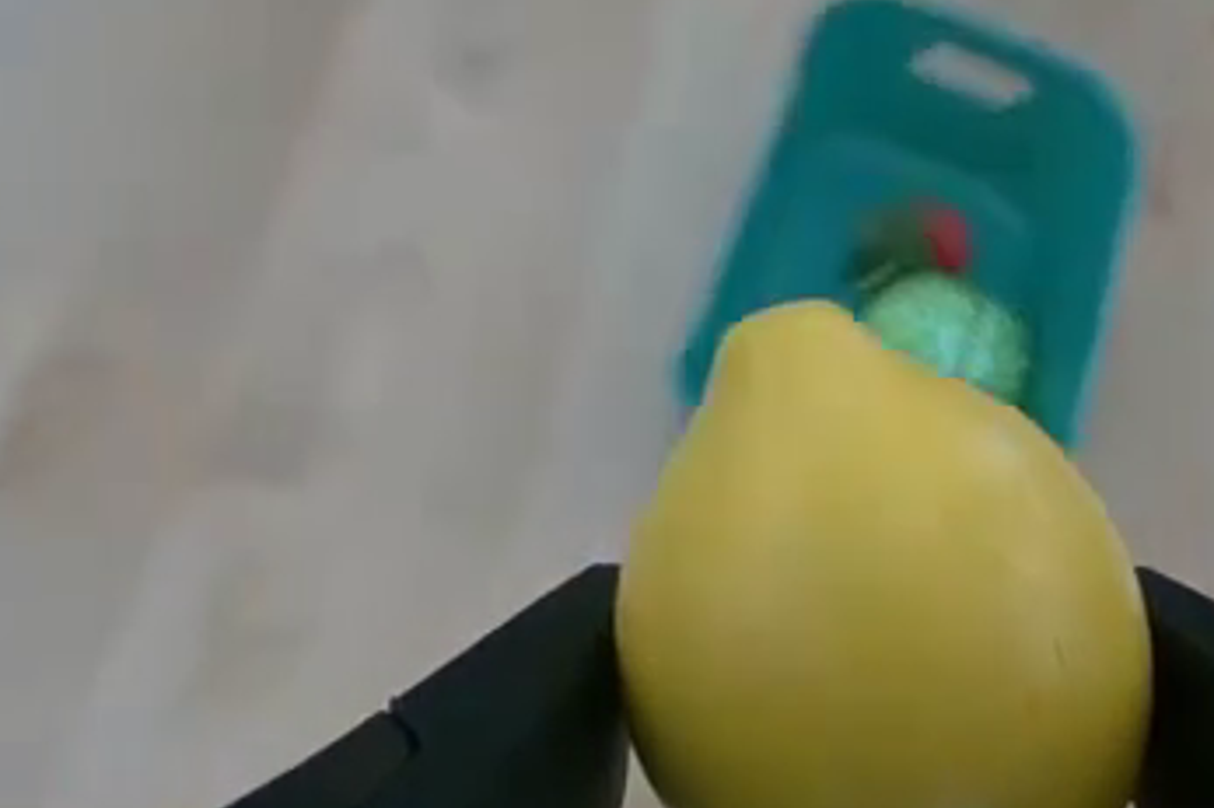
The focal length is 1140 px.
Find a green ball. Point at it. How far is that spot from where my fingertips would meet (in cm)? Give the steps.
Where the fingertips would meet: pixel (883, 629), depth ≈ 11.0 cm
Green ball: pixel (928, 316), depth ≈ 31.2 cm
Ahead = object depth − fingertip depth = 31.2 − 11.0 = 20.2 cm
Right of the fingertips ≈ 3.1 cm
Down from the fingertips ≈ -5.0 cm
Distance = √(ahead² + right² + down²) = √(20.2² + 3.1² + (-5.0)²) = 21.0 cm
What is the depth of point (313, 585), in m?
0.302
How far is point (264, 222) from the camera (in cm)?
33.4
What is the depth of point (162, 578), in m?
0.296
